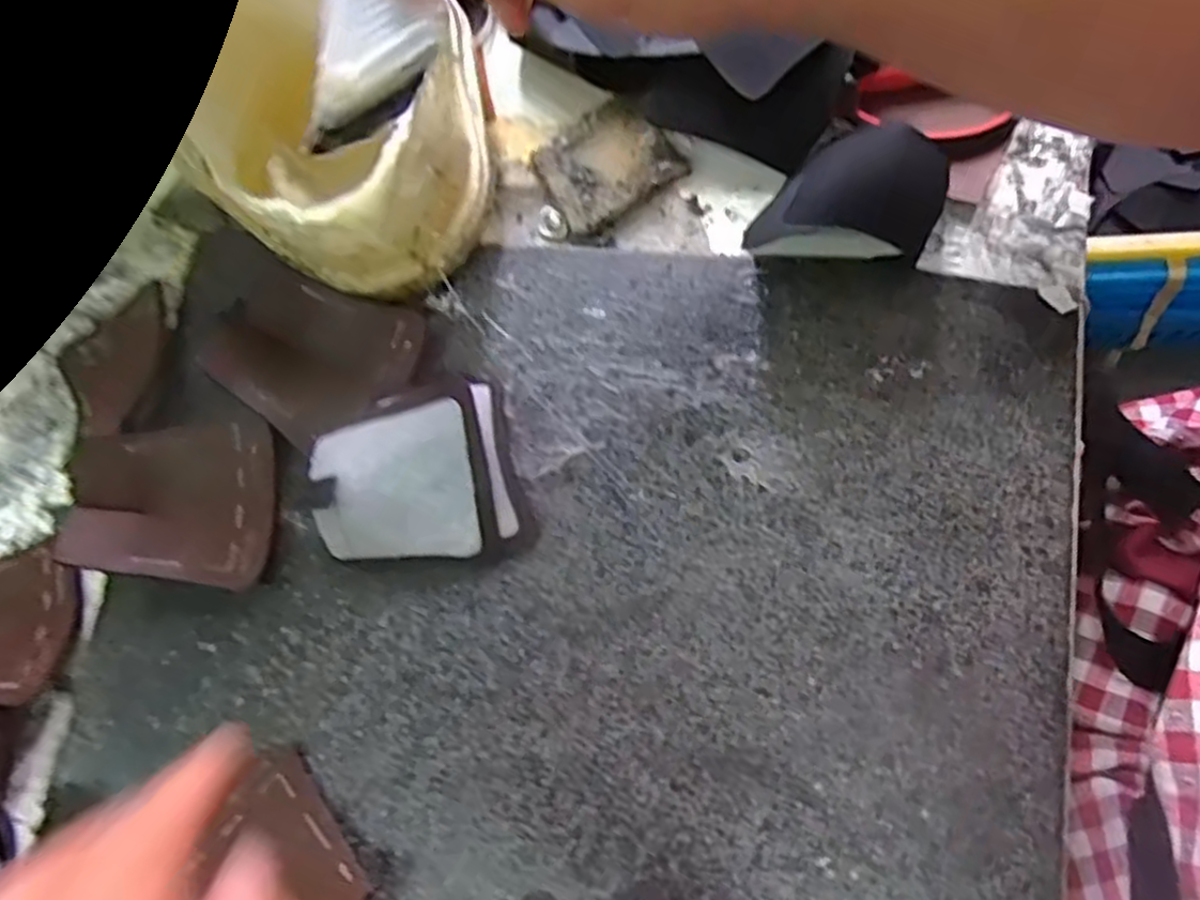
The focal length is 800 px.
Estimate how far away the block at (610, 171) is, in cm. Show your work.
Endpoints: (563, 233), (677, 146)
Actual span: about 6.9 cm
Span in pixels = sqrt((677 - 563)^2 + (233 - 146)^2) = 143 px
Depth = focal length * actual span / span in pixels = 800 * 6.9 / 143 = 38.6 cm
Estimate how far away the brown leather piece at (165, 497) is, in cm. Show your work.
Endpoints: (58, 530), (276, 530)
Actual span: about 9.0 cm
Span in pixels = 276 - 58 = 218 px
Depth = focal length * actual span / span in pixels = 800 * 9.0 / 218 = 33.0 cm
